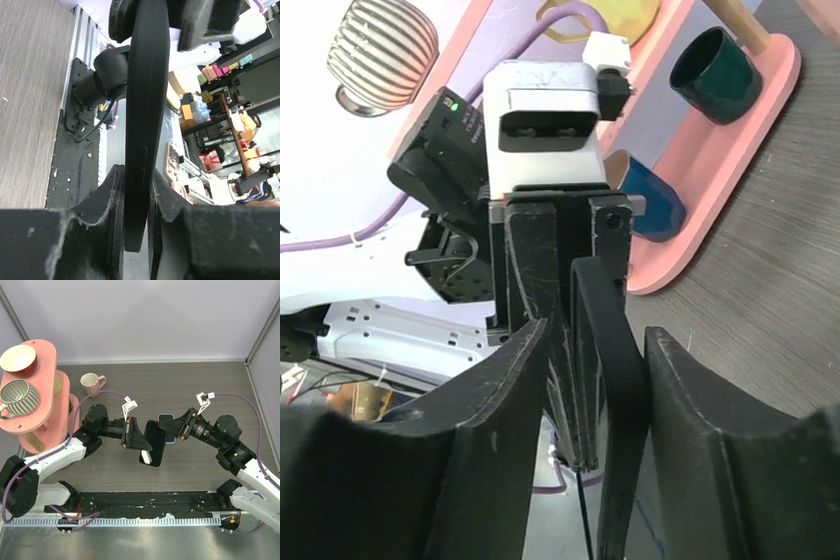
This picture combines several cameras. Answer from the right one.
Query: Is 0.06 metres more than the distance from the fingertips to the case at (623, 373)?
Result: Yep
